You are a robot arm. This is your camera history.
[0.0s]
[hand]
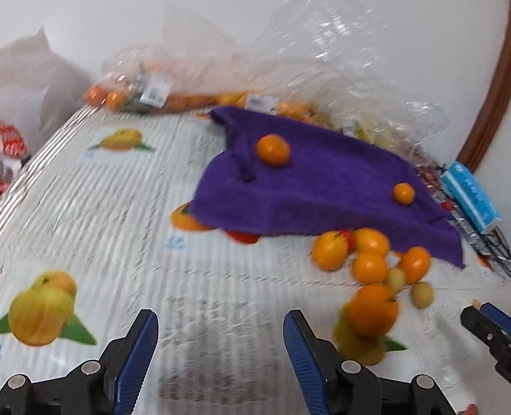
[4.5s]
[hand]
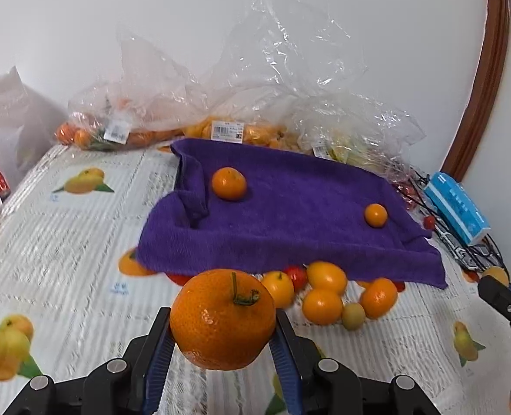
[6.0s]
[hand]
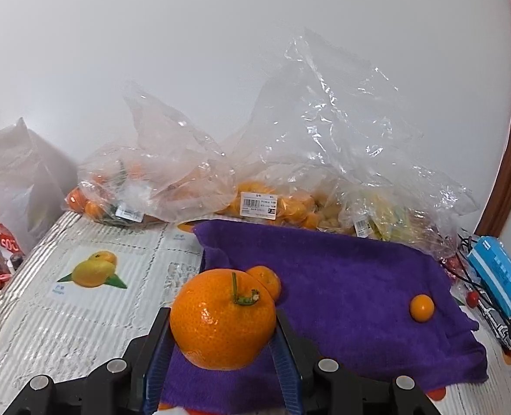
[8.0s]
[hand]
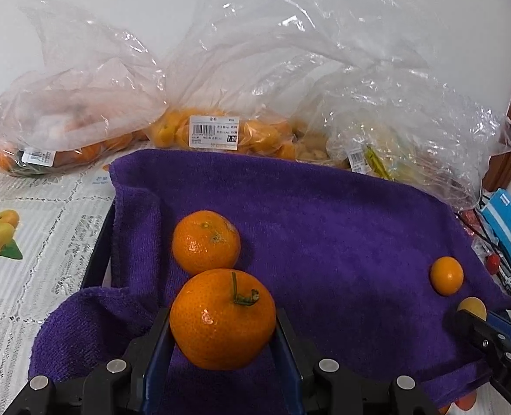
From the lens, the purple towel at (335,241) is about 8.6 inches away.
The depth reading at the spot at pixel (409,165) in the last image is 10.8 inches.
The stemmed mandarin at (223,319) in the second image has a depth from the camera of 3.4 inches.
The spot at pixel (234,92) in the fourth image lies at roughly 9.8 inches from the camera.
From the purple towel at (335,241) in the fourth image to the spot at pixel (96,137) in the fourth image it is 8.7 inches.
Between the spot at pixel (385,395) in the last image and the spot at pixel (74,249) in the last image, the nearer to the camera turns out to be the spot at pixel (385,395) in the last image.
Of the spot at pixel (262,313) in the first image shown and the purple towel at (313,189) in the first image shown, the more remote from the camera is the purple towel at (313,189) in the first image shown.
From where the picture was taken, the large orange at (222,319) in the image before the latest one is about 3.4 inches away.
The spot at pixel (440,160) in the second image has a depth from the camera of 26.2 inches.
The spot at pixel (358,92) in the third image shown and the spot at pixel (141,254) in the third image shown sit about 13.7 inches from each other.
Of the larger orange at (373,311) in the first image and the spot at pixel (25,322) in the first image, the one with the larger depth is the larger orange at (373,311) in the first image.
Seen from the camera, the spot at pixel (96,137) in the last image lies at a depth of 7.6 inches.
